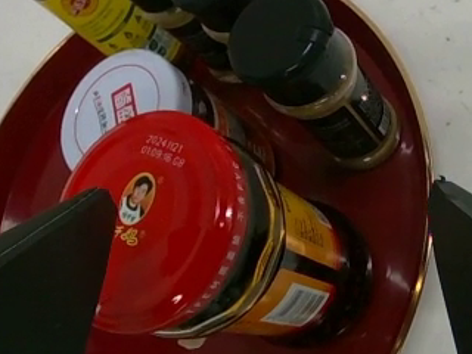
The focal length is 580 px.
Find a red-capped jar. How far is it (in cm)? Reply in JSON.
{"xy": [219, 250], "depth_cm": 15.4}
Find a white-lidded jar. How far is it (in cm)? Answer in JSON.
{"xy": [133, 81], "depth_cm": 24.4}
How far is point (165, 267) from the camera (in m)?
0.156
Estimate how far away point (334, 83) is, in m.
0.219
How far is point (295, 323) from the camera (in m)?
0.220
